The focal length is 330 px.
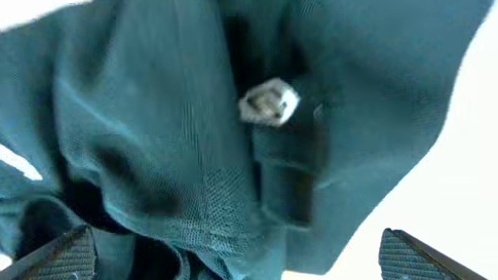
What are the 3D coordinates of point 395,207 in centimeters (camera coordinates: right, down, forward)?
(7.4, 3.4, 17.1)

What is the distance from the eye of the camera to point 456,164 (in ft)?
0.50

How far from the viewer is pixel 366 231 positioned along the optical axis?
0.18 metres

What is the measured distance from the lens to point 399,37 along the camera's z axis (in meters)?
0.12

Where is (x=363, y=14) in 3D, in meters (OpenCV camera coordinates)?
(0.039, -0.043, 0.112)

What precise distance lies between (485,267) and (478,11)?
14.4 centimetres

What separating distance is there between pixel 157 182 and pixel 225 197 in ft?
0.08

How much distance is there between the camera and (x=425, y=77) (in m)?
0.12

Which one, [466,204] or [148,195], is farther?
[466,204]

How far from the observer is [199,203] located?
114 millimetres

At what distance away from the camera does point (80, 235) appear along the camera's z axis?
0.09 m

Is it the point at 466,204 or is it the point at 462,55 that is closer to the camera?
the point at 462,55

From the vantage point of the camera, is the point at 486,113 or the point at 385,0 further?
the point at 486,113

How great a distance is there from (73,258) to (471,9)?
0.478ft

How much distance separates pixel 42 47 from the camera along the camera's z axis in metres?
0.13

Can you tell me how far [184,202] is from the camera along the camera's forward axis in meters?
0.12

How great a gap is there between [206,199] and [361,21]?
81 millimetres

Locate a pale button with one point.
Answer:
[268,100]
